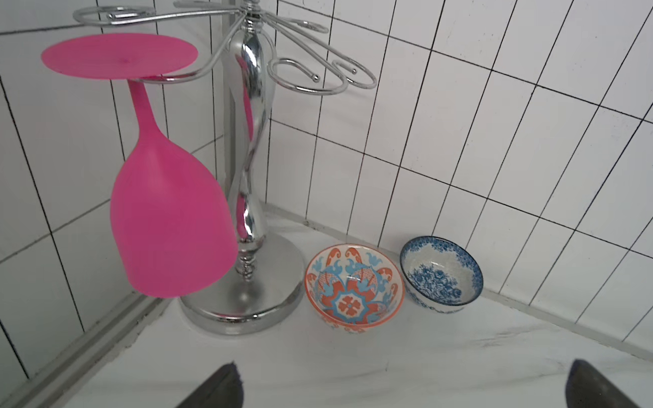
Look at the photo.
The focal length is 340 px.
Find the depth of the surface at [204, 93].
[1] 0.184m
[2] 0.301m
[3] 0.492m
[3]
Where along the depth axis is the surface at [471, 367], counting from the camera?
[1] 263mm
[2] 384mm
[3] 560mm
[2]
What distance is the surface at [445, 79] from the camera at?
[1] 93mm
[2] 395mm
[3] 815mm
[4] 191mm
[2]
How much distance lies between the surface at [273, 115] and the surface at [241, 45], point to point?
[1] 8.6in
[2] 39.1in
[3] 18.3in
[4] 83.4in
[1]
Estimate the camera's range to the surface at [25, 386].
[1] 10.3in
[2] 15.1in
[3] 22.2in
[2]
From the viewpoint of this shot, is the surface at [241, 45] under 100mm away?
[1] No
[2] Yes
[1]
